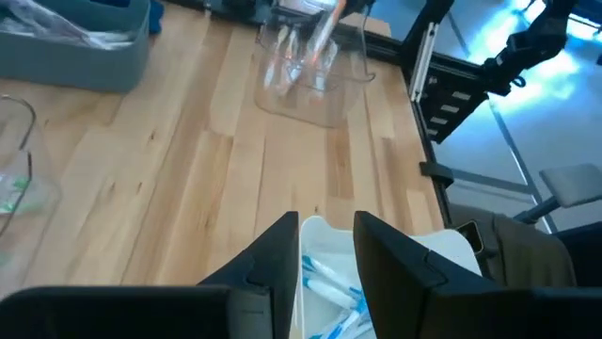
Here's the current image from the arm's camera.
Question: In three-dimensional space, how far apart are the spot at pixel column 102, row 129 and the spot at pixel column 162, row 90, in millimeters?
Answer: 102

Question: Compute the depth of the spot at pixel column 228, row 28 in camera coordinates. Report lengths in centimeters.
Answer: 57.6

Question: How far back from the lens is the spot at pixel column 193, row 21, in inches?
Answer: 22.1

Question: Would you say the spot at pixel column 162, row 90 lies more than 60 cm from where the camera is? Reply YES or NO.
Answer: NO.

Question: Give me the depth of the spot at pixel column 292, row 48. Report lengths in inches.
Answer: 22.7

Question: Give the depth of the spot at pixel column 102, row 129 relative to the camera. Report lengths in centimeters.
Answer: 38.0

